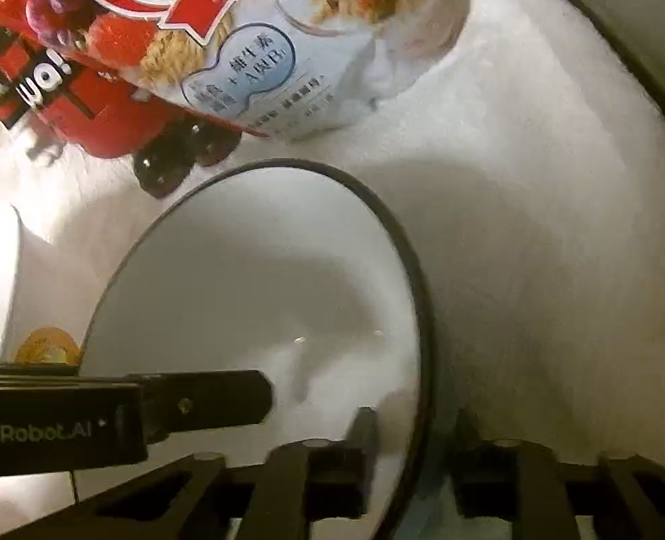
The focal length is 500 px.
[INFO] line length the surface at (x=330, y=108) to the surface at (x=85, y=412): 174 millimetres
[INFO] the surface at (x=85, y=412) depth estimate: 107 millimetres
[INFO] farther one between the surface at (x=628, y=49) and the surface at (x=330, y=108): the surface at (x=330, y=108)
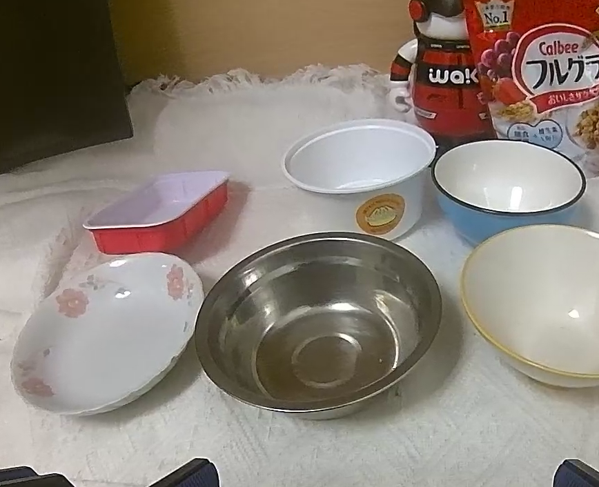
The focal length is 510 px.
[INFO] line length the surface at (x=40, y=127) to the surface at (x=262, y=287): 476 millimetres
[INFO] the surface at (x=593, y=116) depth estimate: 501 millimetres
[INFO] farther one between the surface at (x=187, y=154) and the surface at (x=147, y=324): the surface at (x=187, y=154)
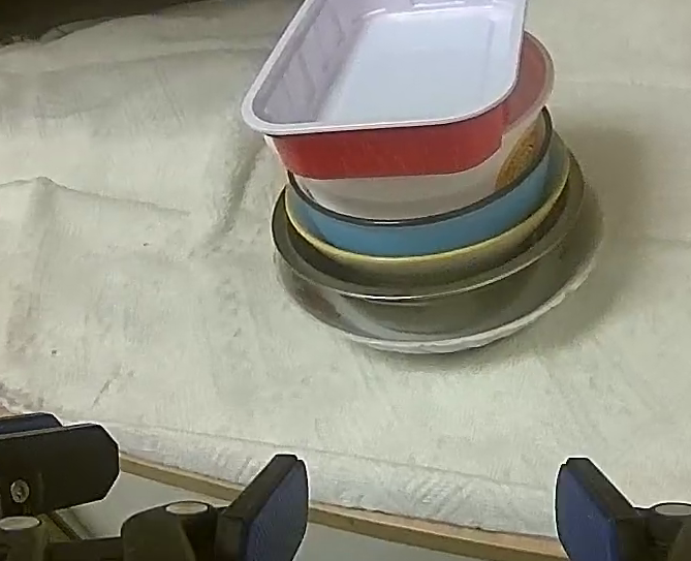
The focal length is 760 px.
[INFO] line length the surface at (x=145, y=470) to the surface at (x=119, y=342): 102 millimetres
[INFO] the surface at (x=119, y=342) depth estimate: 447 millimetres
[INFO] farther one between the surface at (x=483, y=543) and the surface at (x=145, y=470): the surface at (x=145, y=470)
